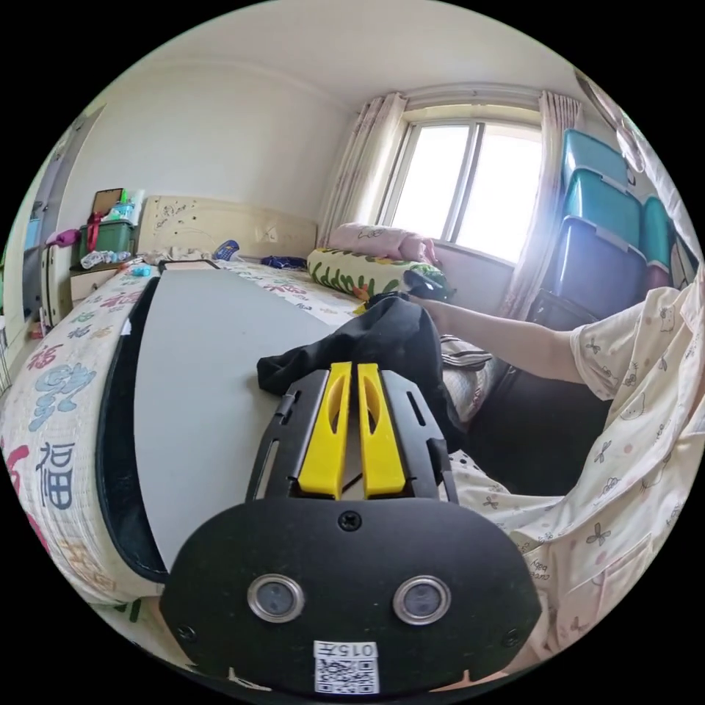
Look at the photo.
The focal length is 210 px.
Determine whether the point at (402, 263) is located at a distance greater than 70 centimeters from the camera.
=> Yes
